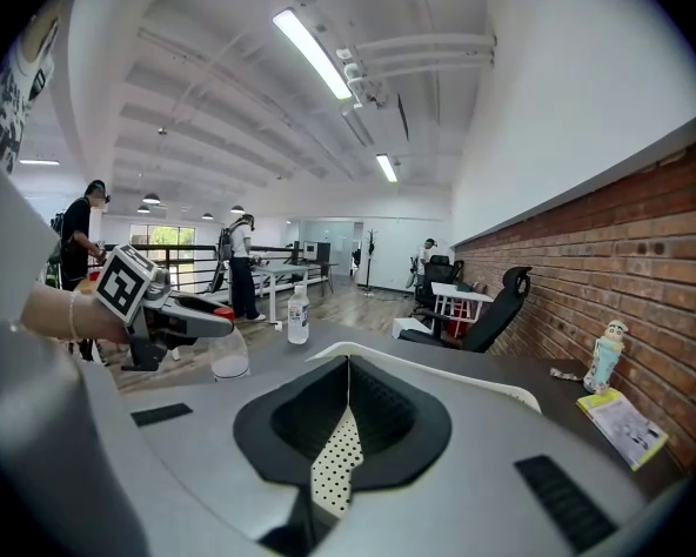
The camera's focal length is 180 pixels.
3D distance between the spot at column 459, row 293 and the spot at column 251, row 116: 4.56 m
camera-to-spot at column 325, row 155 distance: 3.78 m
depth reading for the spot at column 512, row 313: 0.65 m
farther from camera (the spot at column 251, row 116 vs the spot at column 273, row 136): the spot at column 273, row 136
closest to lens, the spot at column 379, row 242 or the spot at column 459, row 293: the spot at column 459, row 293
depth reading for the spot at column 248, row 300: 2.49 m
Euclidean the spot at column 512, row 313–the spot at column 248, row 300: 2.92 m
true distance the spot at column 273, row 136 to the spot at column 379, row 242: 3.87 m
